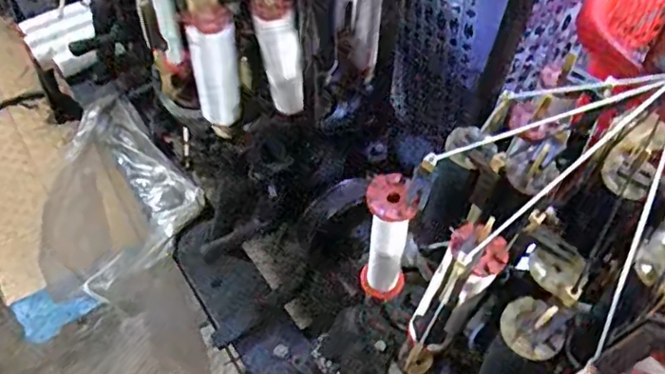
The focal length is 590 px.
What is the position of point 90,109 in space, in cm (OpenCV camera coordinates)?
(-41.0, -13.1, 98.7)

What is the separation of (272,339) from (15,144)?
4.872 ft

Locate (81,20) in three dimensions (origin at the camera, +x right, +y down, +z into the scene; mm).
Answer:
(-465, -308, 1073)

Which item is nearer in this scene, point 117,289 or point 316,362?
point 316,362

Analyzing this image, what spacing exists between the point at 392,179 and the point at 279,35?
24.8 cm

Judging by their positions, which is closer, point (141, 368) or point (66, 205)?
point (66, 205)

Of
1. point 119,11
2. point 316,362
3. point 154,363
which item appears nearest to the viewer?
point 316,362

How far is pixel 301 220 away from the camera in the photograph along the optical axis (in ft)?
2.498

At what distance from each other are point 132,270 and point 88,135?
279mm

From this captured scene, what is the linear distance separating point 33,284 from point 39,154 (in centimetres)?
52.8

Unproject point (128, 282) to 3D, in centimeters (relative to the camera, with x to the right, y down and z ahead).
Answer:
(-30.5, 14.2, 87.7)

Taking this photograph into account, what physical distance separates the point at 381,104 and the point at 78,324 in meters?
1.084

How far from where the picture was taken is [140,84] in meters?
0.964

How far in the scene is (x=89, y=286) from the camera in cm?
91.1

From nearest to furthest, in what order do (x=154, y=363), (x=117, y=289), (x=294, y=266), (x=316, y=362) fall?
(x=316, y=362) < (x=294, y=266) < (x=117, y=289) < (x=154, y=363)

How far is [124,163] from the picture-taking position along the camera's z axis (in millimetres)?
966

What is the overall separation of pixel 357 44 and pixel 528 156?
1.006 feet

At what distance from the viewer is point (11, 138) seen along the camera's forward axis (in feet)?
6.177

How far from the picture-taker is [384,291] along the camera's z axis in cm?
56.6

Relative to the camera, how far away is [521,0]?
18.90 inches

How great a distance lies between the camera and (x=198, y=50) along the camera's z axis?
614 mm

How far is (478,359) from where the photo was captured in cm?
54.3

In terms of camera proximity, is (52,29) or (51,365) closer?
(52,29)
